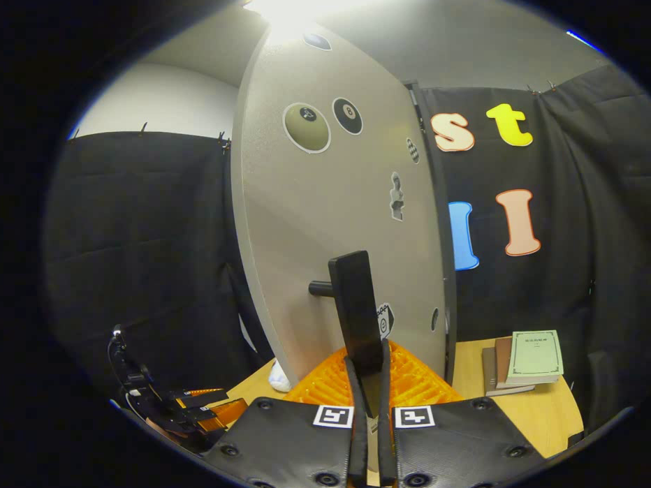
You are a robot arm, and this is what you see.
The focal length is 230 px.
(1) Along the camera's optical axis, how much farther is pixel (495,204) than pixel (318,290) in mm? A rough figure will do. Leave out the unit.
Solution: 559
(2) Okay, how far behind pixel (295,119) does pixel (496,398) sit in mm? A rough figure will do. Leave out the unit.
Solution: 202
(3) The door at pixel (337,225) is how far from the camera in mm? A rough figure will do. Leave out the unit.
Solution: 163
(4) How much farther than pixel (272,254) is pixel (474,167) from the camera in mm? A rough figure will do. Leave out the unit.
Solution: 599
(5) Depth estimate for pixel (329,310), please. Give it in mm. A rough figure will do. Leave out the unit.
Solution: 146
